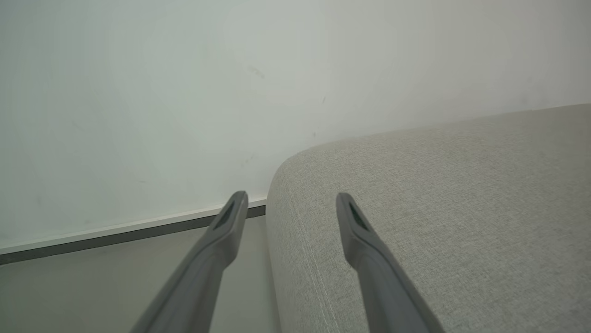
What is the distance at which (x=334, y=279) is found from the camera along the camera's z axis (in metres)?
0.20

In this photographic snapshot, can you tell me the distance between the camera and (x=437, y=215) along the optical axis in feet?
0.71

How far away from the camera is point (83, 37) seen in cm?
41.1

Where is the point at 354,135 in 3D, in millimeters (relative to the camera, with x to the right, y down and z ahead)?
(174, -143, 665)

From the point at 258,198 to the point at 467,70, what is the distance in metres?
0.71

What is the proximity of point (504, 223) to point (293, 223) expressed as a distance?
8.16 inches

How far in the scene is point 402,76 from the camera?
0.59 meters

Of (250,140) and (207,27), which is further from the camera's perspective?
(250,140)

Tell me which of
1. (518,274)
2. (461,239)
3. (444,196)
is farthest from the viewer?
(444,196)

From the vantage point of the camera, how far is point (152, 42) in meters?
0.44

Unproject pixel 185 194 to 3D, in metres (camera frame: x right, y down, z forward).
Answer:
(-0.319, 0.031, 0.652)

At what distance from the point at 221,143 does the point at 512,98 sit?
3.010 feet

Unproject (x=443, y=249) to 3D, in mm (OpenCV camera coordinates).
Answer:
(124, 55, 187)

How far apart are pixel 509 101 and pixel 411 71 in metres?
0.41

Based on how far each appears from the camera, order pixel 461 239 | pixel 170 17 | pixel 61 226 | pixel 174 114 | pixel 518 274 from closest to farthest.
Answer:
pixel 518 274
pixel 461 239
pixel 170 17
pixel 174 114
pixel 61 226

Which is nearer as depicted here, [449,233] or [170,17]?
[449,233]

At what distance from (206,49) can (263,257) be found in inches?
20.34

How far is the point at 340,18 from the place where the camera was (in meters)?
0.49

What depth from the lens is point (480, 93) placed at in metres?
0.66

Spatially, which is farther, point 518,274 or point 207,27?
point 207,27

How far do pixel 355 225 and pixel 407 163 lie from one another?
241 millimetres

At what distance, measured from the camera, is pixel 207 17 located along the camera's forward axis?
441mm

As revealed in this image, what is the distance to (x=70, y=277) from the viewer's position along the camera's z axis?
0.58m
